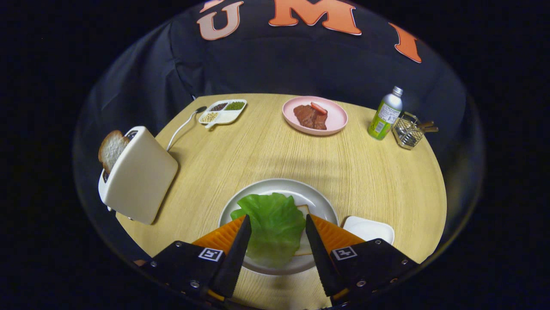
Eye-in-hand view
Relative to the camera, the round white plate at [279, 187] sits at a depth of 262 millimetres.
In the depth comparison of the point at [230, 153] and the point at [307, 79], the closer one is the point at [230, 153].
Judging by eye, the point at [200, 105] is 537 millimetres from the camera.
The point at [374, 177] has a depth from the camera of 274 millimetres.
The point at [206, 205] has a depth from the camera of 251 millimetres.
The point at [237, 185] appears at a camera distance of 282 millimetres.
